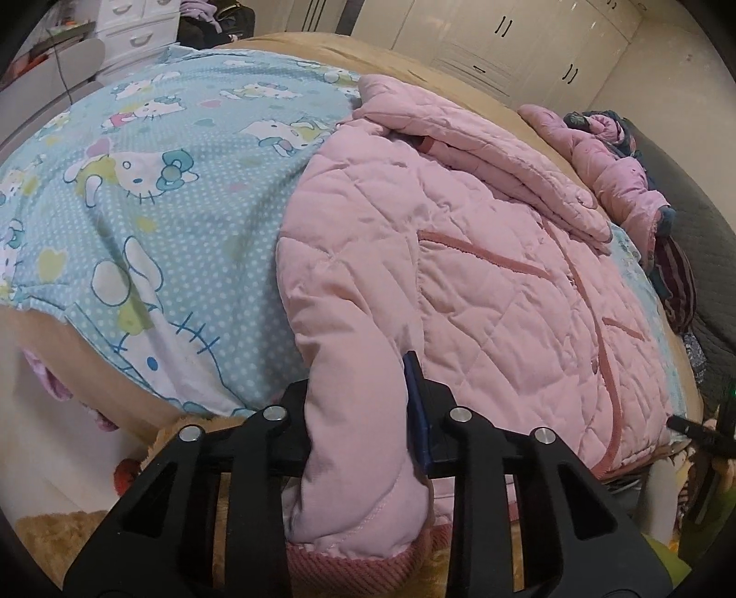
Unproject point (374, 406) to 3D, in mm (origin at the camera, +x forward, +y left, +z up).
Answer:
(74, -2, -31)

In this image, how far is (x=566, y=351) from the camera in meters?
0.169

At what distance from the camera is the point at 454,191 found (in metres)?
0.241

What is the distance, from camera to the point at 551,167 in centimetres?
36.0

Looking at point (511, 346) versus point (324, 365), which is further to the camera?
point (511, 346)

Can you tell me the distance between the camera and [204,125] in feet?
0.744

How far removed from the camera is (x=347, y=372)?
0.263 ft

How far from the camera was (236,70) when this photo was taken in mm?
341

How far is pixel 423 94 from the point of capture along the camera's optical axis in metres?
0.346

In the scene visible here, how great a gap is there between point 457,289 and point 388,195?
0.078 metres

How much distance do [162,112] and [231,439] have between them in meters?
0.373

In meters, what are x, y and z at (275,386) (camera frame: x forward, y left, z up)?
(0.124, 0.044, -0.044)

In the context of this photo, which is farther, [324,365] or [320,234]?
[320,234]

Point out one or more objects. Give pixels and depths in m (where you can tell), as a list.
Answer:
- bed (414, 64)
- large pink quilted jacket (483, 257): 0.186 m
- light blue cartoon-print sheet (152, 193): 0.153 m

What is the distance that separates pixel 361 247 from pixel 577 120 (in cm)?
179.2

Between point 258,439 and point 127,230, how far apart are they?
0.155 metres

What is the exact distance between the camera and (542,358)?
0.512ft

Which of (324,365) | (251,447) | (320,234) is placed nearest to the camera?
(251,447)
